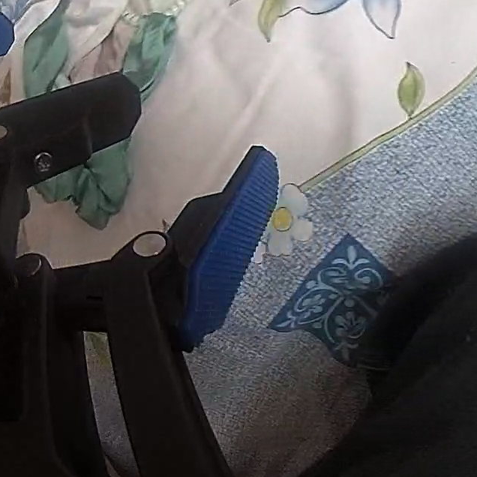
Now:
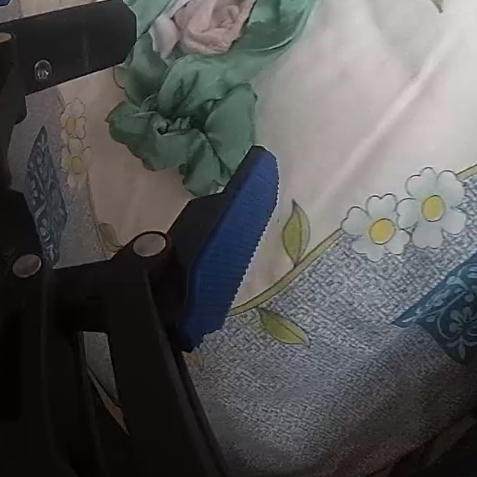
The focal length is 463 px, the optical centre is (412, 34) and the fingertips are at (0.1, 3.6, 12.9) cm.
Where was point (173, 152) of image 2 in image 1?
[62, 186]
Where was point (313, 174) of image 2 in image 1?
[175, 197]
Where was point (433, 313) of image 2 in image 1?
[316, 319]
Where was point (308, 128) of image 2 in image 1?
[168, 157]
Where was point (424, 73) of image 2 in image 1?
[256, 97]
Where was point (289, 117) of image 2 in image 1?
[154, 149]
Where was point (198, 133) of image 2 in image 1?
[83, 168]
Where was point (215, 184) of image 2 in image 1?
[102, 211]
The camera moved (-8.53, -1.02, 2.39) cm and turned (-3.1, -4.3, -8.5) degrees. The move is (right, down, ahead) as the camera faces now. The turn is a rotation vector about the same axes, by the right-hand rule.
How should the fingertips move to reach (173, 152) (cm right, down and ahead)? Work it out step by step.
Same point in image 1: (62, 186)
Lens distortion: too large to triangulate
Depth: about 20.2 cm
Right of the camera: about -11.9 cm
Down from the camera: about 5.8 cm
Offset = (right, down, depth) - fingertips = (-11.9, 5.8, 20.2) - (0.1, 3.6, 12.9) = (-12.0, 2.2, 7.3) cm
Between the fingers? no
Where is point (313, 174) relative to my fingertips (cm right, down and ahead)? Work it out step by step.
Same point in image 1: (175, 197)
Lens distortion: too large to triangulate
Depth: about 23.8 cm
Right of the camera: about -5.4 cm
Down from the camera: about 7.5 cm
Offset = (right, down, depth) - fingertips = (-5.4, 7.5, 23.8) - (0.1, 3.6, 12.9) = (-5.5, 3.9, 10.9) cm
Between the fingers? no
